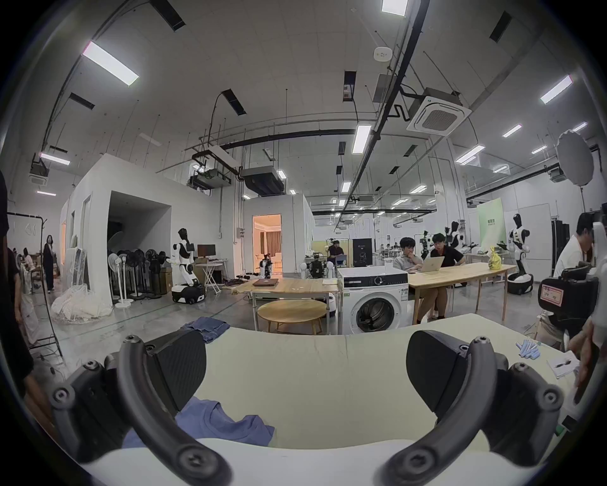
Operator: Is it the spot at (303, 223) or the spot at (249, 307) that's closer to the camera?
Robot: The spot at (249, 307)
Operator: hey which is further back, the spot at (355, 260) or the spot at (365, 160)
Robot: The spot at (355, 260)
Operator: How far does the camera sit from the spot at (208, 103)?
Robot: 11.6 ft
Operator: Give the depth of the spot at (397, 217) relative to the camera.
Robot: 25.2 ft
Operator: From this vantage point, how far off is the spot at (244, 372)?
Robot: 1.9 ft
